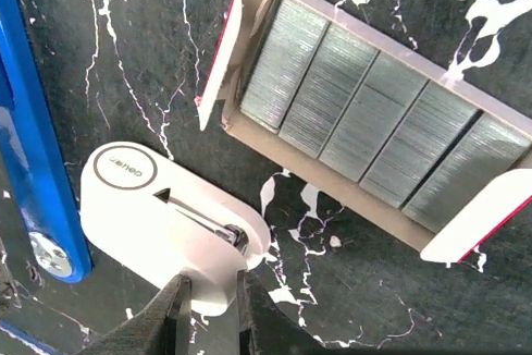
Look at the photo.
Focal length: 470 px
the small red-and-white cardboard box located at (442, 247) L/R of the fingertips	right
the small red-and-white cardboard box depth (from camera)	11.3 cm
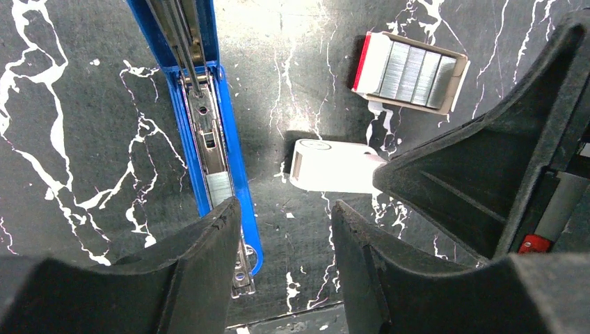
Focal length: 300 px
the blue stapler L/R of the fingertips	left
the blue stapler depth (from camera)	16.8 cm
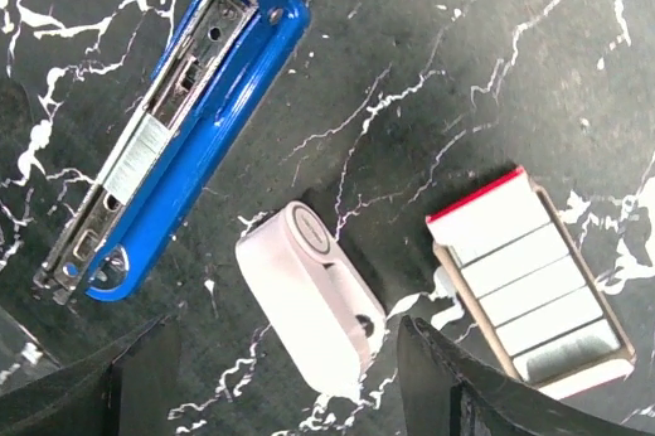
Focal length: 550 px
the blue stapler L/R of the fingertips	left
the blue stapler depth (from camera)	16.7 cm
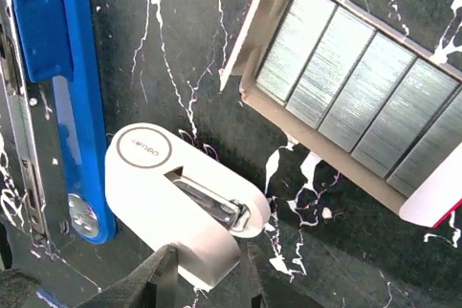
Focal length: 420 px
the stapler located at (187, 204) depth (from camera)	14.8 cm
